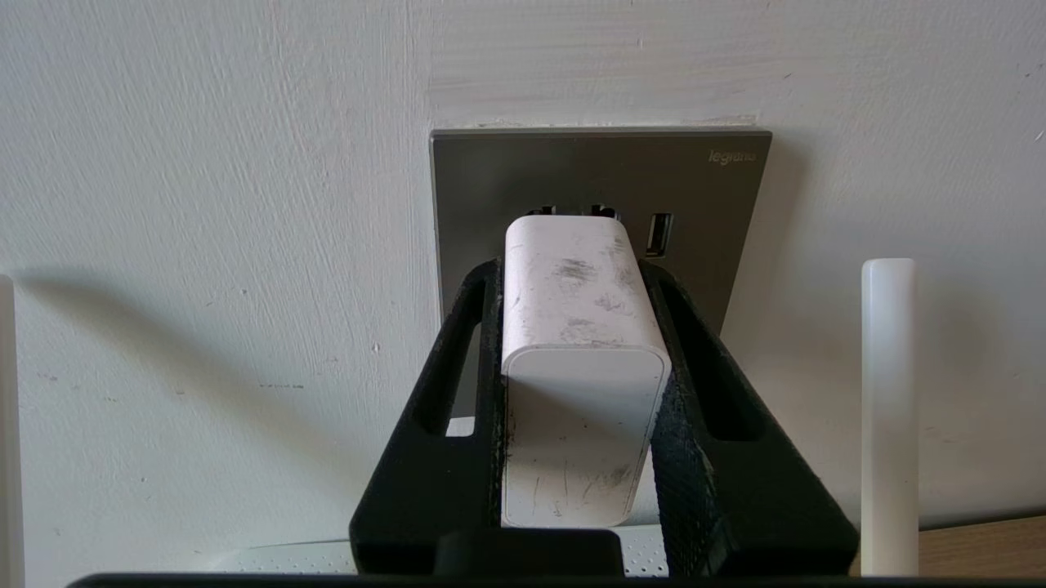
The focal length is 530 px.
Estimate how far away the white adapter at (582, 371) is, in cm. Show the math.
Real span ≈ 3.0 cm
Endpoints: (502, 371), (670, 371)
Span in the image = 670 - 502 = 168 px
Depth = focal length × real span / span in the image = 530 × 3.0 / 168 = 9.5 cm
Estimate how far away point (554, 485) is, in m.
0.111
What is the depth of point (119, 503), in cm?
18.2
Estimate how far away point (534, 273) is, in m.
0.107
